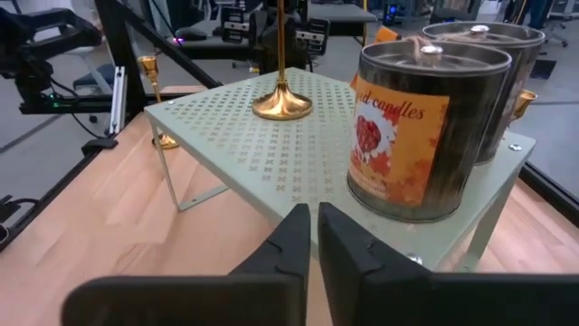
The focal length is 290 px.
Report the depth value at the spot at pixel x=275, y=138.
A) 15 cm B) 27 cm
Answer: B
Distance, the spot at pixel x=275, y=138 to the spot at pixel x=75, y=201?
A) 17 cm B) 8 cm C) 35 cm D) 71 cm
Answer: C
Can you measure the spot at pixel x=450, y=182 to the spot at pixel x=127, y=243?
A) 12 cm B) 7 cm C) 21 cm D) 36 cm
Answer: D
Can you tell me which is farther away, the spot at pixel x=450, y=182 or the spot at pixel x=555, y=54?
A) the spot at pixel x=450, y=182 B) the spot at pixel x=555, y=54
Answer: B
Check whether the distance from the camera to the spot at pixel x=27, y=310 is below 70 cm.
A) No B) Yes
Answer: B
